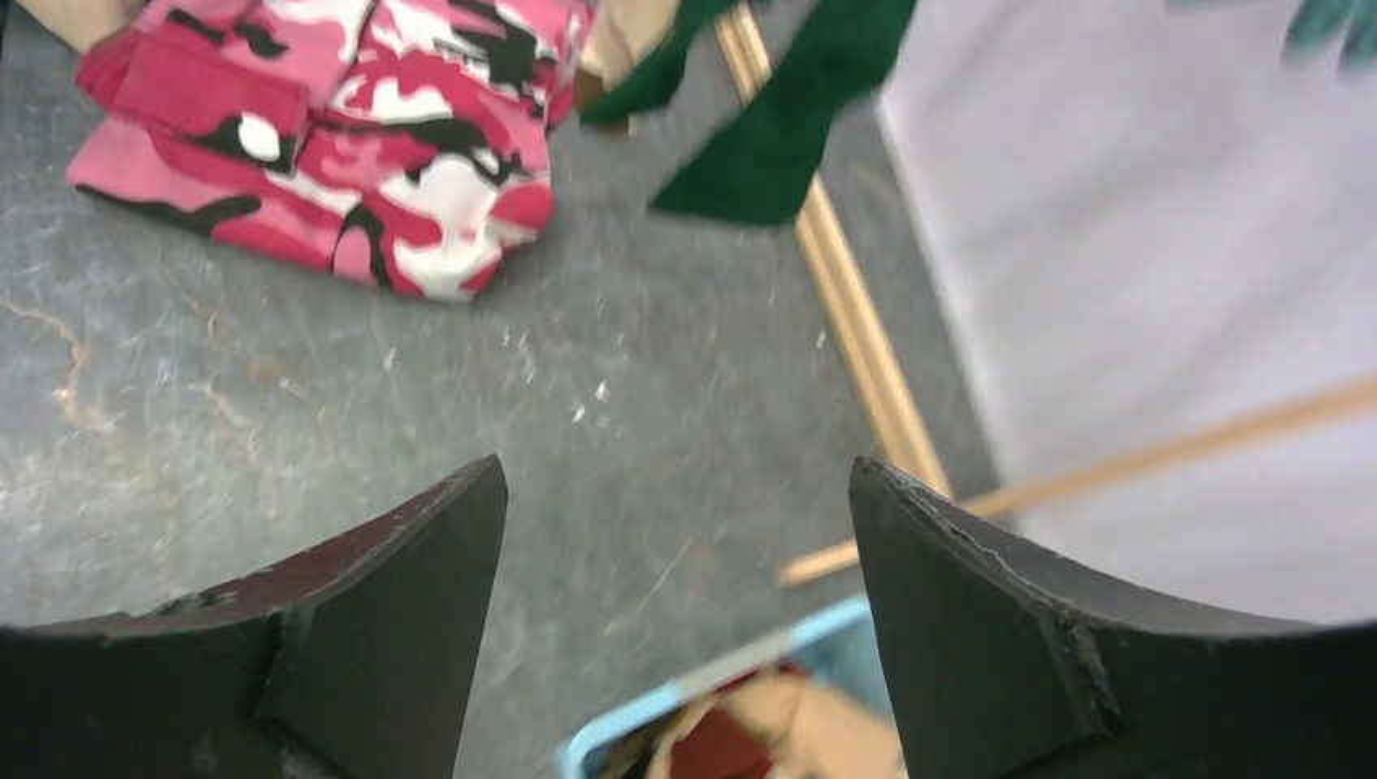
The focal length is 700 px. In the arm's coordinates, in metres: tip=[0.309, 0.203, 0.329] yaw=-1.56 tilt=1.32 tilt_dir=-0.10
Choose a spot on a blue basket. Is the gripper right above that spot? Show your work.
Blue basket: pixel (843, 648)
Going straight down, the gripper lands at: (469, 616)
Error right in the image ≈ 0.236 m
Error up in the image ≈ -0.015 m
Image right, in the arm's axes = (cos(yaw), sin(yaw)) = (cos(-1.56), sin(-1.56)) = (0.011, -1.000)
Image up, in the arm's axes = (-sin(yaw), cos(yaw)) = (1.000, 0.011)
Move = error right × image right + error up × image up = 0.236 × (0.011, -1.000) + (-0.015) × (1.000, 0.011) = (-0.012, -0.236) m
New position = tip + move = (0.309, 0.203) + (-0.012, -0.236) = (0.297, -0.033) m
Distance to move = √((-0.012)² + (-0.236)²) = 0.236 m
Lined up (within 0.02 m)? 0.236 ≥ 0.02, so no
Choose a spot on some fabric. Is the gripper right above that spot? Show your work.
Fabric: pixel (322, 130)
Going straight down, the gripper lands at: (469, 616)
Error right in the image ≈ -0.135 m
Error up in the image ≈ 0.296 m
Image right, in the arm's axes = (cos(yaw), sin(yaw)) = (cos(-1.56), sin(-1.56)) = (0.011, -1.000)
Image up, in the arm's axes = (-sin(yaw), cos(yaw)) = (1.000, 0.011)
Move = error right × image right + error up × image up = -0.135 × (0.011, -1.000) + 0.296 × (1.000, 0.011) = (0.295, 0.138) m
New position = tip + move = (0.309, 0.203) + (0.295, 0.138) = (0.604, 0.341) m
Distance to move = √(0.295² + 0.138²) = 0.326 m
Lined up (within 0.02 m)? 0.326 ≥ 0.02, so no
